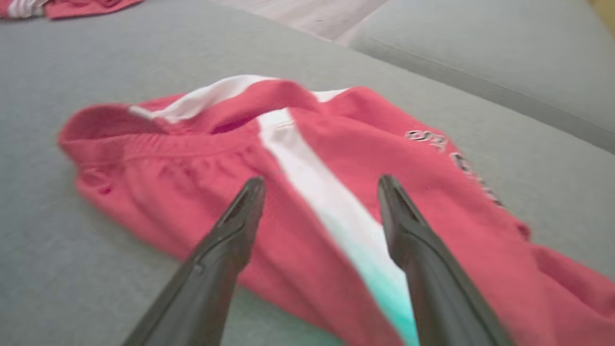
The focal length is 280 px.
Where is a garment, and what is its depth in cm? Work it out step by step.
Position in the image: (166, 154)
Opposite edges: (318, 326), (421, 123)
Apparent span = sqrt((421 - 318)^2 + (326 - 123)^2) = 228 px
Physical span ≈ 13.3 cm
Depth = focal length * physical span / apparent span = 280 * 13.3 / 228 = 16.3 cm
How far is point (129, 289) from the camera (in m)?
0.141
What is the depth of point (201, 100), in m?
0.198
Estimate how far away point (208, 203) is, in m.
0.152
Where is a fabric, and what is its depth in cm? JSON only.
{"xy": [491, 27], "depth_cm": 51.1}
